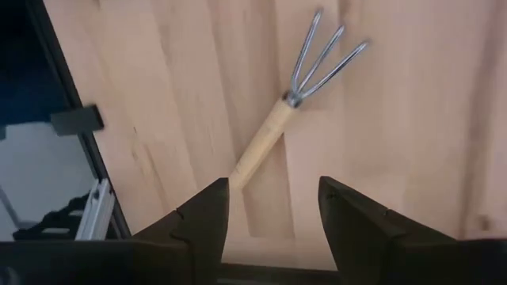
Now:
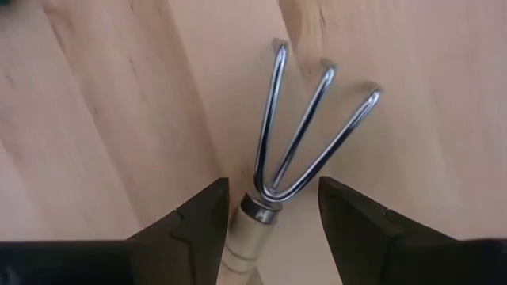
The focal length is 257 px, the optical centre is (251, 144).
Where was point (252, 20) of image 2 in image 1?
out of view
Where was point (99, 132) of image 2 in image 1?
[215, 48]
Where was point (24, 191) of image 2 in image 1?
[166, 74]
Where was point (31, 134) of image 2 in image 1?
[177, 41]
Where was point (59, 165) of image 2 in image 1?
[189, 62]
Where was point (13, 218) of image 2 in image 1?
[157, 88]
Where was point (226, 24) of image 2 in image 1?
out of view
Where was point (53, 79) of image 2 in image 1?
[196, 11]
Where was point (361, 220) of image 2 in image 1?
on the gripper
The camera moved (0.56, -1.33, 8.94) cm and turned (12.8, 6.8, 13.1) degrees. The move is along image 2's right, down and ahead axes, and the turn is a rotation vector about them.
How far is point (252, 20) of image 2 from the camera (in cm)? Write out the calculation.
In image 1: out of view, so can't triangulate
Estimated depth ≈ 10.2 cm
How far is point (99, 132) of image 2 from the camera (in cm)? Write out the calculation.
In image 1: (215, 48)
Lens distortion: small
With the camera's turn undone = (215, 48) rotated by (-12.8, -6.8, -13.1) degrees = (172, 121)
Parallax in x = 172 - 99 = 73 px
Pixels from centre = 172 - 251 = -79 px
Depth = (focal length · move right - pixels from centre · move ahead) / parallax = (257 · 0.56 - (-79) · 8.94) / 73 = (143.92 - (-706.26)) / 73 = 850.18 / 73 = 11.6 cm
